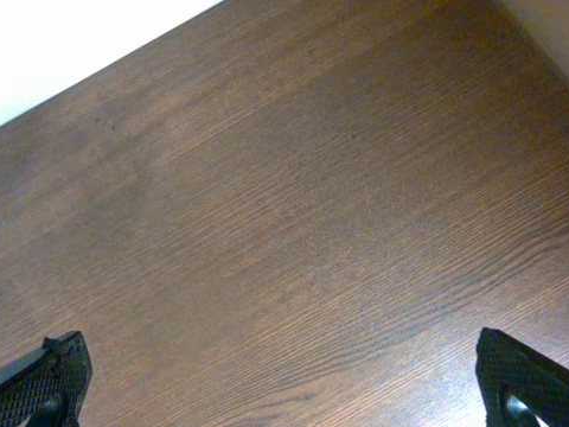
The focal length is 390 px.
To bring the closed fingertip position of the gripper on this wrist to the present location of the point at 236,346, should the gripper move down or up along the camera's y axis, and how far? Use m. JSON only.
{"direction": "down", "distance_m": 0.092}

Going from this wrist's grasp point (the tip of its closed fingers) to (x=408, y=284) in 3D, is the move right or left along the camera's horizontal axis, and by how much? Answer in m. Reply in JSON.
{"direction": "right", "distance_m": 0.119}

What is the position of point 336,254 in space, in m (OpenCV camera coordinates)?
(0.050, 0.040, 0.376)

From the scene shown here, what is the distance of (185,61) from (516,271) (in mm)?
408

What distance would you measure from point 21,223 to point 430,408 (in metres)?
0.452

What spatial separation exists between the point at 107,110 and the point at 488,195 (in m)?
0.417

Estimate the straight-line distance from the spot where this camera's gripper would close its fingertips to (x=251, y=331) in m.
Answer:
0.284

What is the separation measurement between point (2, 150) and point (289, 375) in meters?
0.407

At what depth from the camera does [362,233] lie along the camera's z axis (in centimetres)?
37.9

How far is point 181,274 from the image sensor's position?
0.384m

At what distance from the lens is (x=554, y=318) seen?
34.8cm

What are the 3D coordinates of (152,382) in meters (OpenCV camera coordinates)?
(-0.126, 0.161, 0.363)

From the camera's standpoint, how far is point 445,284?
362 mm

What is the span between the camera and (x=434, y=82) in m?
0.408

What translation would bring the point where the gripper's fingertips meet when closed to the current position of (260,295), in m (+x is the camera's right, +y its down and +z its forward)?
(-0.021, 0.045, 0.278)

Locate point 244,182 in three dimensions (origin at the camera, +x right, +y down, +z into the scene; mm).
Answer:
(-41, -33, 400)

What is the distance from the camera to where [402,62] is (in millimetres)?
416

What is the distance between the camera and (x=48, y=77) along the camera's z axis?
41.4 cm

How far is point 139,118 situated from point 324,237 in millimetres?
246

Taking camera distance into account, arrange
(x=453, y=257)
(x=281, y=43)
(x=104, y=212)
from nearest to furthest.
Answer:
(x=453, y=257), (x=104, y=212), (x=281, y=43)

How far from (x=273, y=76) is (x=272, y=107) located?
0.124 ft

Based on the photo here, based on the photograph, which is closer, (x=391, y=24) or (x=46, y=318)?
(x=46, y=318)

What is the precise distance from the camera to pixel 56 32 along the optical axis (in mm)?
372

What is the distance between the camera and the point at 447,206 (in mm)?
378

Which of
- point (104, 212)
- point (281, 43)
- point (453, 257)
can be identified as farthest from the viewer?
point (281, 43)

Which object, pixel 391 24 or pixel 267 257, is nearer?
pixel 267 257
